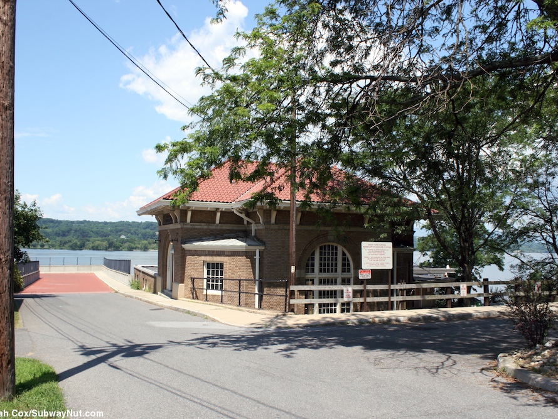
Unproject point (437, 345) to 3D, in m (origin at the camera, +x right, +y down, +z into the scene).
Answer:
(3.58, 3.07, 11.18)

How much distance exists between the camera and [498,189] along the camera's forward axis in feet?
64.9

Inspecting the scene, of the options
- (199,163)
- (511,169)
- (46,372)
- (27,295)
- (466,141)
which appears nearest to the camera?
(46,372)

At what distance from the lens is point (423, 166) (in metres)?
16.5

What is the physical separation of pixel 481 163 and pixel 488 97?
22.2 feet

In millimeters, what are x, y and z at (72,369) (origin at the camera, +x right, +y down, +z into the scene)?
(-3526, 2722, 8356)

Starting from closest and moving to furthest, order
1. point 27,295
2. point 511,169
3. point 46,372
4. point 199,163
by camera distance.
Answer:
1. point 46,372
2. point 199,163
3. point 511,169
4. point 27,295

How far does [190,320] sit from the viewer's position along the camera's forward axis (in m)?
15.9

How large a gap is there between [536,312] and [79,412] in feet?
26.0

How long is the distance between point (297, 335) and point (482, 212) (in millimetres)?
11870

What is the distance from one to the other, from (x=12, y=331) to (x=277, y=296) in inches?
552

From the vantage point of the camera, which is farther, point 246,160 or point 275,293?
point 275,293

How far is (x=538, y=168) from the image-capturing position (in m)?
22.0

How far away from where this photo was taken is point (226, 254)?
2122 cm

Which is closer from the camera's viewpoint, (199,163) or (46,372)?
(46,372)

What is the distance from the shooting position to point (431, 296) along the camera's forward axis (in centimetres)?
1841

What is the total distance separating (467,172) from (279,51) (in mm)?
10574

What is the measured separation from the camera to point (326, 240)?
21.7 meters

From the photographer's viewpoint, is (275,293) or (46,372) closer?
(46,372)

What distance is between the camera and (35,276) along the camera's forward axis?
135 ft

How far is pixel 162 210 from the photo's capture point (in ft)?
84.1

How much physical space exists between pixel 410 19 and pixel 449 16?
151 centimetres

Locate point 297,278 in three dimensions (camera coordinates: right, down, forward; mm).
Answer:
(772, 2932, 20902)
